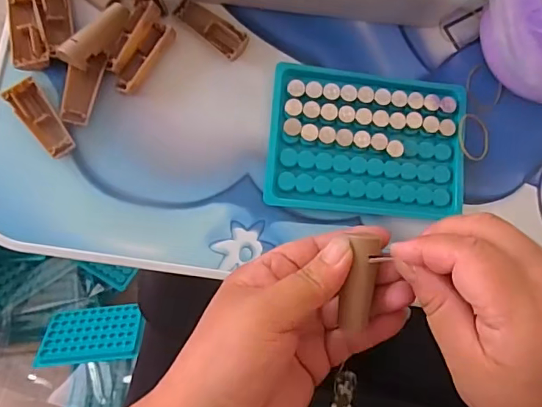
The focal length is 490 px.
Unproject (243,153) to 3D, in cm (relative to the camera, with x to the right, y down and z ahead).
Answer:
(-1.8, -3.2, 32.0)

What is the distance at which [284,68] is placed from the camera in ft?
1.05

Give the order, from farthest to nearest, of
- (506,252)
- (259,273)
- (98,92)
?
1. (98,92)
2. (259,273)
3. (506,252)

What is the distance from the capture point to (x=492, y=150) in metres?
0.33

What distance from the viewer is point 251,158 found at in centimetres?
32.0

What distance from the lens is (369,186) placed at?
1.040 ft

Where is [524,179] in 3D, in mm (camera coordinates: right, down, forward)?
(178, -17, 328)

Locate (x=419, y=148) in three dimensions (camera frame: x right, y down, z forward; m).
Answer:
(0.101, -0.037, 0.322)

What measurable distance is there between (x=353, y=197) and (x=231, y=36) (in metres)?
0.13

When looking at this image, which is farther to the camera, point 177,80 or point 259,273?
point 177,80

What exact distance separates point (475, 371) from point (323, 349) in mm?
87

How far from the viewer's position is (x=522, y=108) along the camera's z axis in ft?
1.10

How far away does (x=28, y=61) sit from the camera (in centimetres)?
31.3

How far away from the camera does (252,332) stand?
0.23 m

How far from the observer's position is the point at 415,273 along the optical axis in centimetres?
22.7

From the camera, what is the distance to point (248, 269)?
26.4 cm

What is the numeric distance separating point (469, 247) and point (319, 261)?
75 millimetres

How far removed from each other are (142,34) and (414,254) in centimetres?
21.8

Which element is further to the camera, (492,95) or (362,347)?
(492,95)

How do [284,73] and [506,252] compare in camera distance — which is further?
[284,73]

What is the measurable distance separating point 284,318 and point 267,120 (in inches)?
5.56

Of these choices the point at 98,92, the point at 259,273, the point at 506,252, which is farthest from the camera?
the point at 98,92

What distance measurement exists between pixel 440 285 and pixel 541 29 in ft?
0.50
